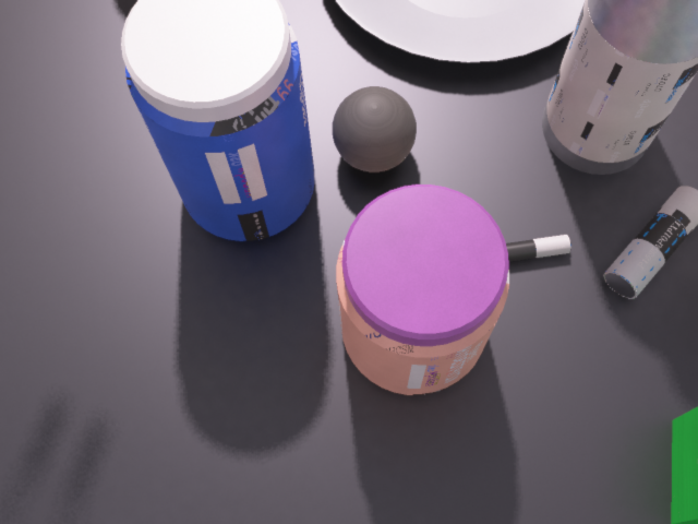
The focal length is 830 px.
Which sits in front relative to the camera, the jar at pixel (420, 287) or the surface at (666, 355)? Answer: The jar at pixel (420, 287)
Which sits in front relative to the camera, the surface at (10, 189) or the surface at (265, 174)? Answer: The surface at (265, 174)
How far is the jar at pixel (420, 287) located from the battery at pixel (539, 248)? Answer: Roughly 132 mm
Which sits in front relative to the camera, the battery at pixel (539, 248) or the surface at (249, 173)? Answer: The surface at (249, 173)
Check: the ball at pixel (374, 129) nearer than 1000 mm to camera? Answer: Yes
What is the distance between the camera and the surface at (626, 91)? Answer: Roughly 408 mm
